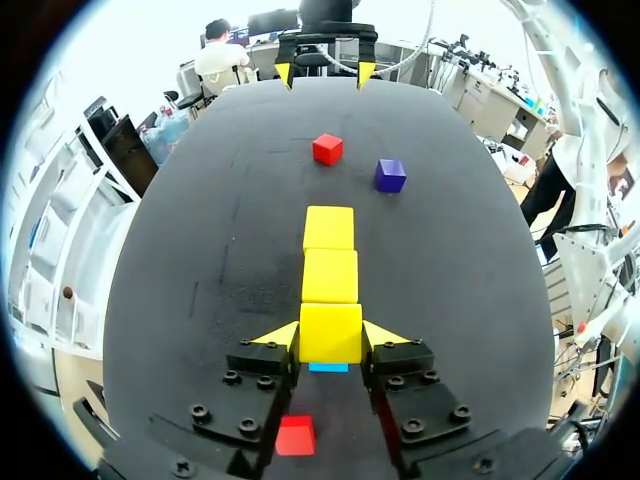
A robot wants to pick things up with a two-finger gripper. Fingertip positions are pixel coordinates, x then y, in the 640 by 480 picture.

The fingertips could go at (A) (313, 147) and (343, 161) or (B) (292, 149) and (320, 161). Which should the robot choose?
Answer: A

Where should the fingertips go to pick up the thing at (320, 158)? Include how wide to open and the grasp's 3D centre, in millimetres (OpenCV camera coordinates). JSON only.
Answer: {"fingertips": [[308, 151], [346, 159]], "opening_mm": 57, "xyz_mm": [-4, -129, 283]}

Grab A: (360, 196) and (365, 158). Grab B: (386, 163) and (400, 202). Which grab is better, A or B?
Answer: B

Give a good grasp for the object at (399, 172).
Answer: [[368, 179], [406, 181]]

